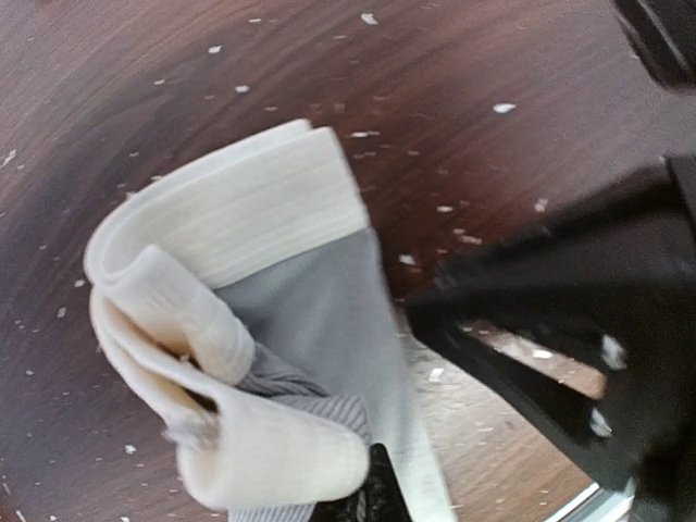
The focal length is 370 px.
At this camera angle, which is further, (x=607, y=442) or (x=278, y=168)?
(x=278, y=168)

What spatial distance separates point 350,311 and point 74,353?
0.130 m

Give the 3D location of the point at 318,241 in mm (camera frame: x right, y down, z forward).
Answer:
(-13, -10, 121)

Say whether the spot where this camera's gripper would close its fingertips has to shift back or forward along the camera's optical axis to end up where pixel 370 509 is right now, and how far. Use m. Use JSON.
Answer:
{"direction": "back", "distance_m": 0.029}

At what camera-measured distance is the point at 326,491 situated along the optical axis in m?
0.063

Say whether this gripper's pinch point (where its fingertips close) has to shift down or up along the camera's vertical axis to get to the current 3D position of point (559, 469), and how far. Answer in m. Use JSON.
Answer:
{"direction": "down", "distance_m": 0.043}

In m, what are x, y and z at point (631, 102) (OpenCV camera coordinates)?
(0.137, -0.085, 0.135)

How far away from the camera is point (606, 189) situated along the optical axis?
0.080 m

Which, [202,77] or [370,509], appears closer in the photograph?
[370,509]

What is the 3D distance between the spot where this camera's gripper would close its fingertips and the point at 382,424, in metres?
0.037

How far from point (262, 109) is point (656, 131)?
0.630 ft

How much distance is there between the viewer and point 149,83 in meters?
0.128

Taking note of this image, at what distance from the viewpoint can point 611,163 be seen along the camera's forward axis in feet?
0.446

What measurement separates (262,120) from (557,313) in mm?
122

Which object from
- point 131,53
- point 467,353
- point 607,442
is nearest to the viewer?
point 607,442

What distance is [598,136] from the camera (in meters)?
0.135

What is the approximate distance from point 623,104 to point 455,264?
0.424ft

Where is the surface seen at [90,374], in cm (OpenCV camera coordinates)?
(-12.2, 4.7, 13.1)

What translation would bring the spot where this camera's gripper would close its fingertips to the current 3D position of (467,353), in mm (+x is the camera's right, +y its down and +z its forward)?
(29, -29, 3)

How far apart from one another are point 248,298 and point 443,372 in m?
0.078

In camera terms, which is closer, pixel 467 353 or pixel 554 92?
pixel 467 353

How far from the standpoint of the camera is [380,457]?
0.083m

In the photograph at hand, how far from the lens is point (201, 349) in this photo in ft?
0.275

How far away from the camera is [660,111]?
0.447 feet

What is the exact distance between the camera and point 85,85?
0.416ft

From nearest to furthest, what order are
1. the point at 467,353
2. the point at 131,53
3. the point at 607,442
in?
1. the point at 607,442
2. the point at 467,353
3. the point at 131,53
